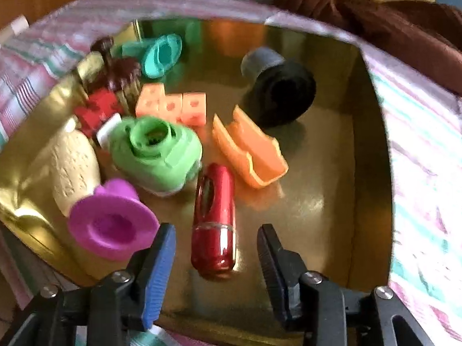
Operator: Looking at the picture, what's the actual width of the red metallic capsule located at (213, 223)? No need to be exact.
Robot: Probably around 1 inch.
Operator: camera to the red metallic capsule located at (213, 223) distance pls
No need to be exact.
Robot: 5 inches.
